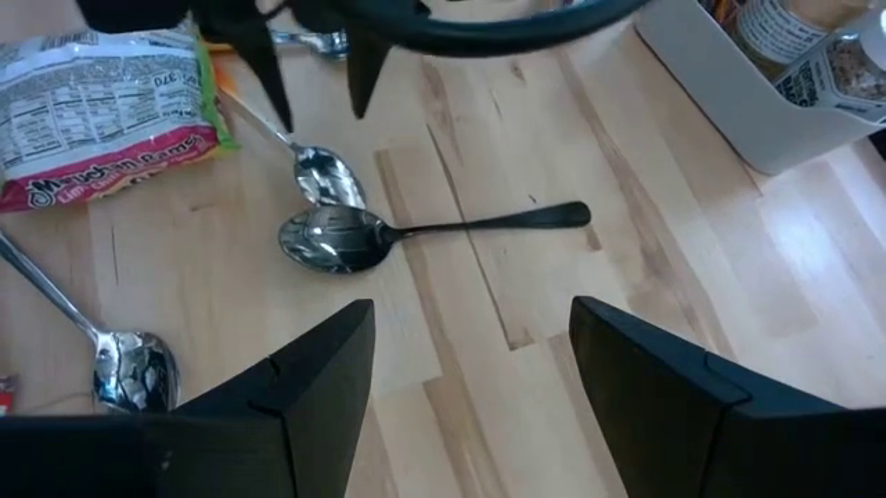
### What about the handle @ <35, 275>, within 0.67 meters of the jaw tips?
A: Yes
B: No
A: Yes

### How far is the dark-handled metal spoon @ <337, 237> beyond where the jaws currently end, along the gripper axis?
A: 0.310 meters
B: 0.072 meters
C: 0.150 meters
C: 0.150 meters

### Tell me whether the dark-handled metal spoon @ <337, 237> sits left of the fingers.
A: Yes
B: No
A: Yes

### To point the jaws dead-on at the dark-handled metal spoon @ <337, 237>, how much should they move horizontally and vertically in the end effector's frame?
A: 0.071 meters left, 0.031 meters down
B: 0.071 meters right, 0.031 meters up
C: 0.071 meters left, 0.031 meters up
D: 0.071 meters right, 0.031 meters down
A: 0.071 meters left, 0.031 meters down

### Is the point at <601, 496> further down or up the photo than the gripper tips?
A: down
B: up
A: down

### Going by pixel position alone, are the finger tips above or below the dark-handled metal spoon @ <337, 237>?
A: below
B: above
A: below

